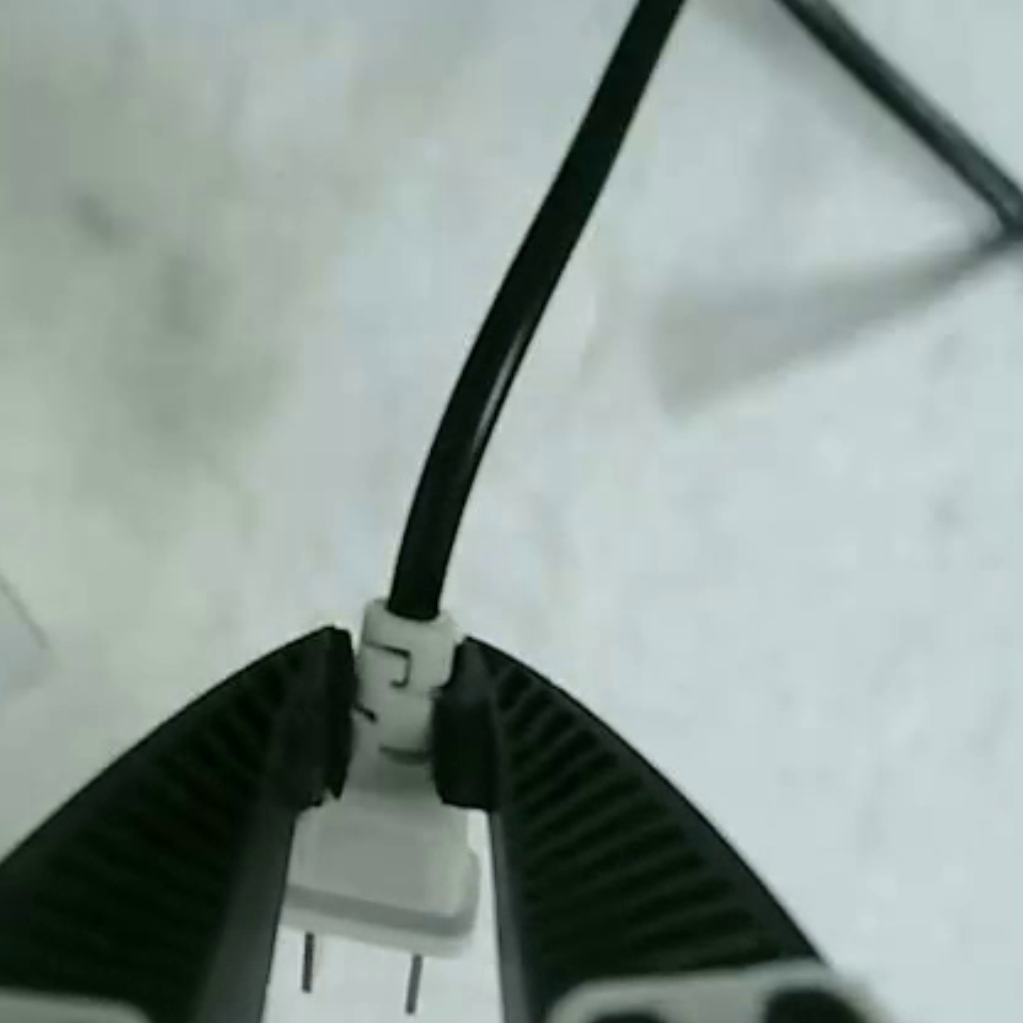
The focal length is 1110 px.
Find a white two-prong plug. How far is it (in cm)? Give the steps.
Location: (387, 874)
Endpoints: (372, 944), (441, 616)
Size in the image = √((441 - 372)² + (944 - 616)²) = 335 px
Physical size ≈ 4.3 cm
Distance = focal length × physical size / size in the image = 1110 × 4.3 / 335 = 14.2 cm
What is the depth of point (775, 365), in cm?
20.3
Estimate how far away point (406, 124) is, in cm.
19.6
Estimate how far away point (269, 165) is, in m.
0.199
